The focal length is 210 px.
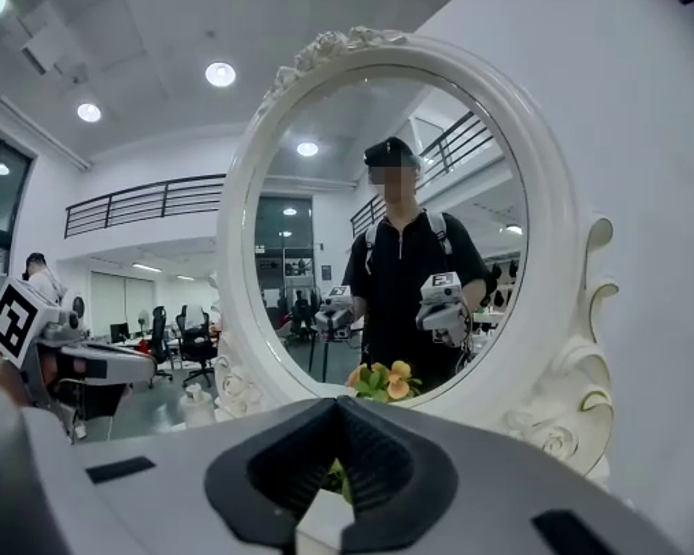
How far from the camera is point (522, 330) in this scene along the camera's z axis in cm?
16.9

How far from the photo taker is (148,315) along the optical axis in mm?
3605

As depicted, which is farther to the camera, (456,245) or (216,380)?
(456,245)

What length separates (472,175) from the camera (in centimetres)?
261.3

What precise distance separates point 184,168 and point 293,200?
2.61 m

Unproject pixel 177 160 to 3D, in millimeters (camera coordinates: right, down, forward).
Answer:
(-3258, -2379, 3094)

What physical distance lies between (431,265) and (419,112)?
477.5 cm

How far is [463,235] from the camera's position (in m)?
0.72

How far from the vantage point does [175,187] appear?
319.9 cm

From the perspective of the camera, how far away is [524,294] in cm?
17.8

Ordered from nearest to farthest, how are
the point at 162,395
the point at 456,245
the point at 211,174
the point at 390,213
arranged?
the point at 456,245 < the point at 390,213 < the point at 162,395 < the point at 211,174

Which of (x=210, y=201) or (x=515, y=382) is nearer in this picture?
(x=515, y=382)

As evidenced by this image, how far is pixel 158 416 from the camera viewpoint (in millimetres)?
1383

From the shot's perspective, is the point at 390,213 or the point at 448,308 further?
the point at 390,213

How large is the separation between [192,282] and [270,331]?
5.24 m

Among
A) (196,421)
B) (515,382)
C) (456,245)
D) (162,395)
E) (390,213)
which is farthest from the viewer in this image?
(162,395)

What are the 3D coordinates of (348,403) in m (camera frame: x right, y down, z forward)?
(0.001, 0.062, 0.090)

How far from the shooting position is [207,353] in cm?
253.5

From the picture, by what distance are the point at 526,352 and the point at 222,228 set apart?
0.51 metres

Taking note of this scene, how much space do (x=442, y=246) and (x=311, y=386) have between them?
647 mm

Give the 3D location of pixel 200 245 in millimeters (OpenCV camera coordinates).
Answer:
(-2872, -688, 3556)

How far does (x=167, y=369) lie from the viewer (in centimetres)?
259.5

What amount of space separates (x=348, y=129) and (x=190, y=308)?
491.5 cm
